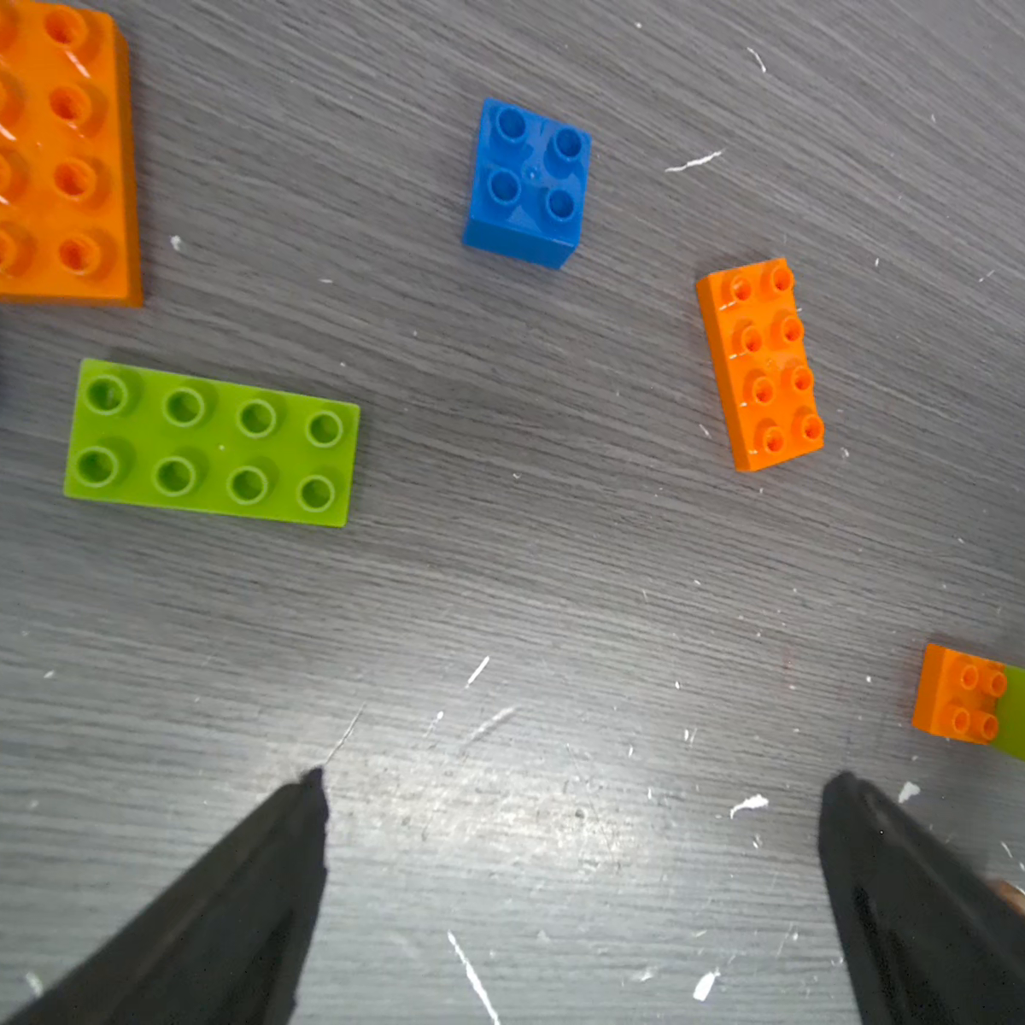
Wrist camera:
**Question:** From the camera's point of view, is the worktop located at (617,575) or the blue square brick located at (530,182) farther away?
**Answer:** worktop

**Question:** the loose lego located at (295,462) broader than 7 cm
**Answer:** no

